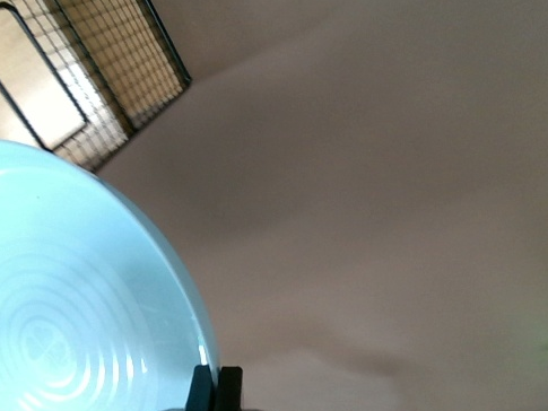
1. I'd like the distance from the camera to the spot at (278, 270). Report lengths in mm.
Around 634 millimetres.
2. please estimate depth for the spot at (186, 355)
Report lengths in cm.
It's about 15.9 centimetres away.
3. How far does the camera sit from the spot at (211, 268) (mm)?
The spot at (211, 268) sits about 656 millimetres away.
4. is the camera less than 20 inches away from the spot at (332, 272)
No.
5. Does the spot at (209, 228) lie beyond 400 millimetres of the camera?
Yes.
